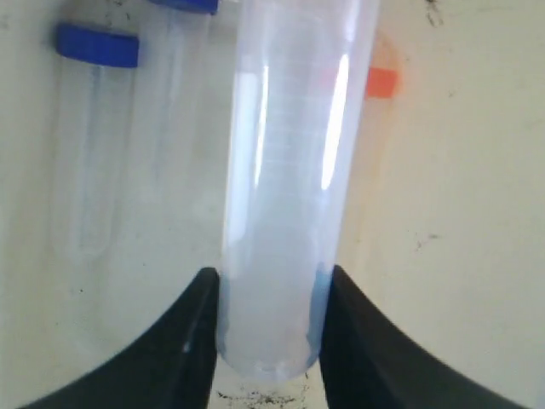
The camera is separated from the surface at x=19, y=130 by 7 inches.
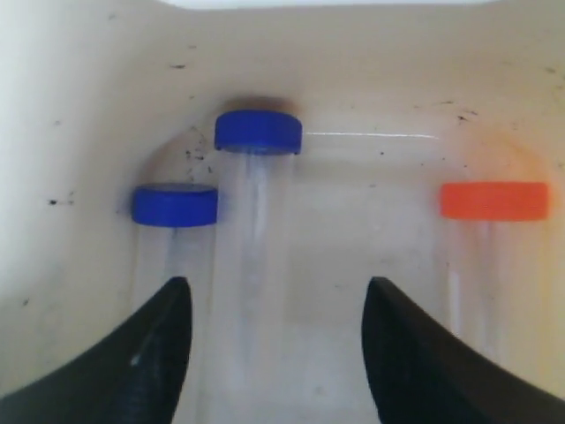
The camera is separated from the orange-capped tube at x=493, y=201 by 6 inches.
